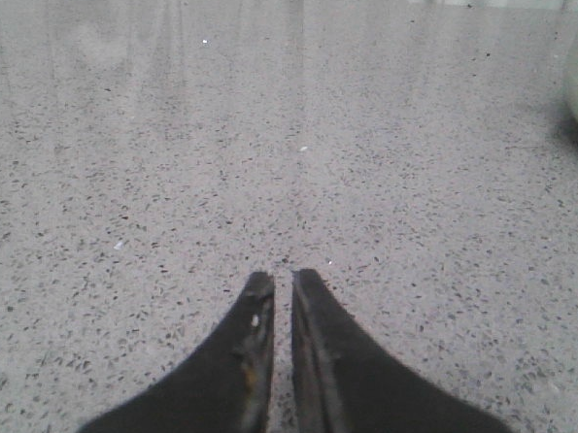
Query: The spot at pixel (409,394) and the spot at pixel (401,182): distance? Report lengths in cm. Answer in a sentence.
Result: The straight-line distance between the spot at pixel (409,394) and the spot at pixel (401,182) is 20 centimetres.
Query: Depth of the spot at pixel (401,182) minus depth of the spot at pixel (306,340)? Report lengths in cm. Answer in a sentence.
Result: The extra depth of the spot at pixel (401,182) over the spot at pixel (306,340) is 17 centimetres.
Query: How far from the camera would you say the spot at pixel (87,48) is? Report lengths in cm. Answer in a sentence.
Result: Judging by eye, the spot at pixel (87,48) is 40 centimetres from the camera.
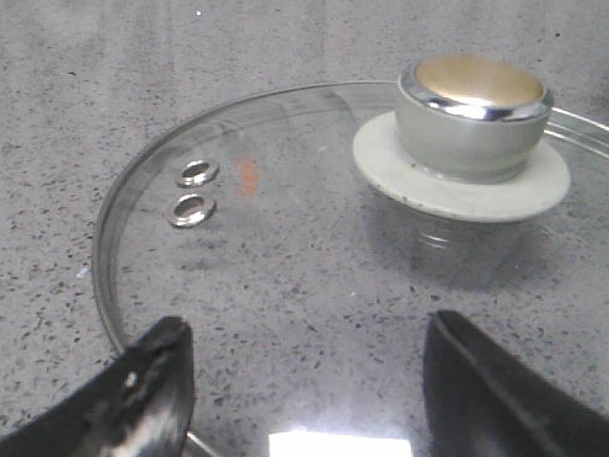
Query: The spot at pixel (379,338) and the spot at pixel (75,375): distance? Report lengths in cm. Answer in a sentence.
Result: The straight-line distance between the spot at pixel (379,338) and the spot at pixel (75,375) is 9 centimetres.
Query: How far from the camera would you say the spot at pixel (75,375) is? Report lengths in cm. Answer in a sentence.
Result: Judging by eye, the spot at pixel (75,375) is 17 centimetres from the camera.
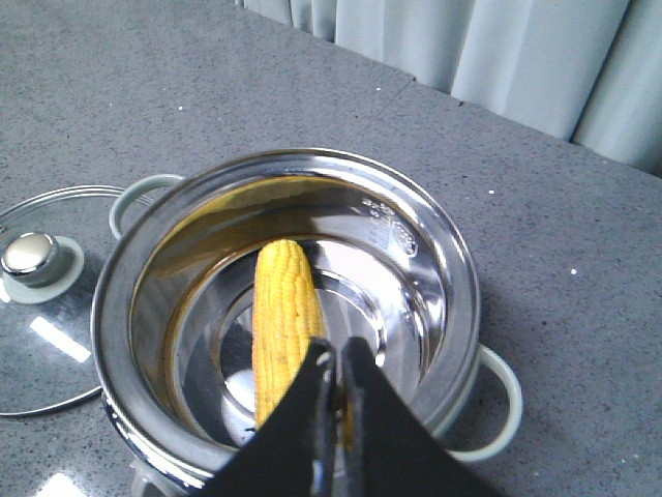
Query: The spot at pixel (328,26) and the spot at pixel (493,366): distance? Report lengths in cm. Answer in a sentence.
Result: The straight-line distance between the spot at pixel (328,26) and the spot at pixel (493,366) is 55 centimetres.
Query: How far from the camera would you say the spot at pixel (418,113) is? Report lengths in cm. Answer in a sentence.
Result: Judging by eye, the spot at pixel (418,113) is 61 centimetres from the camera.
